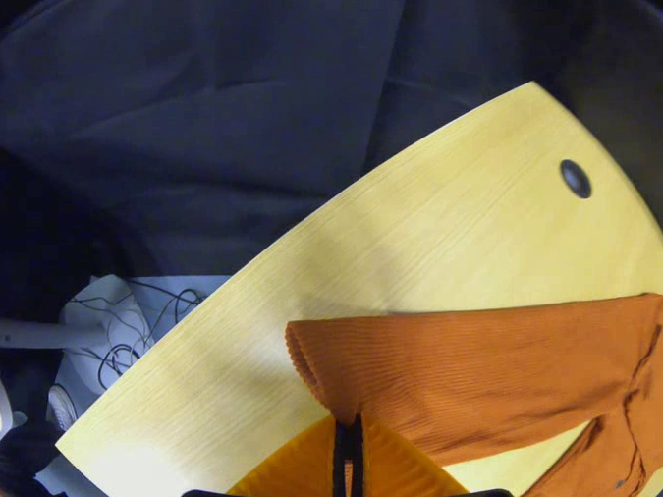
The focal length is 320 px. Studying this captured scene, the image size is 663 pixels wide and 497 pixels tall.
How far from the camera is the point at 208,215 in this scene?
3.027ft

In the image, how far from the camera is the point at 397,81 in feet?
1.605

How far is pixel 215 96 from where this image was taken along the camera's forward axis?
469 mm

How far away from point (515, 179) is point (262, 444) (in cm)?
35.1

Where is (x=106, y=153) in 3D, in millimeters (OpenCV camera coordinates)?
(-473, -248, 509)

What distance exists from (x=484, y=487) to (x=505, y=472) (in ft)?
0.082

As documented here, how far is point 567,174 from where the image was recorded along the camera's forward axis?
286mm

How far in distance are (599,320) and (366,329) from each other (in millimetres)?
254

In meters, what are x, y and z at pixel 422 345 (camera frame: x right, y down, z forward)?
(0.066, 0.078, 0.209)

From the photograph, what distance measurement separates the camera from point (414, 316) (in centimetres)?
21.7

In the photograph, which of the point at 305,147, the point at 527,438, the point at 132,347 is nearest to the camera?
the point at 527,438

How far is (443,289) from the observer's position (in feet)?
0.751

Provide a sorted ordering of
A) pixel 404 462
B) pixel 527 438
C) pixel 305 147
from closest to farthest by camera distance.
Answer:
pixel 404 462
pixel 527 438
pixel 305 147

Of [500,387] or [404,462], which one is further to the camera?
[500,387]

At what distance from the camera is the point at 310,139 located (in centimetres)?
65.4

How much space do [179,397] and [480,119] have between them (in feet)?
1.352

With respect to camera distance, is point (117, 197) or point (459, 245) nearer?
point (459, 245)

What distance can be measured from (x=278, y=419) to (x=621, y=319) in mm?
372

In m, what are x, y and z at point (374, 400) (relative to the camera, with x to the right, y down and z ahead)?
(0.028, 0.113, 0.183)

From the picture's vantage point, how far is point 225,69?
40.7 centimetres

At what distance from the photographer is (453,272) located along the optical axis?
0.768ft

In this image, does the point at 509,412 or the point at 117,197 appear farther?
the point at 117,197

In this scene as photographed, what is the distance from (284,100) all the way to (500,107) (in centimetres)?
37.2
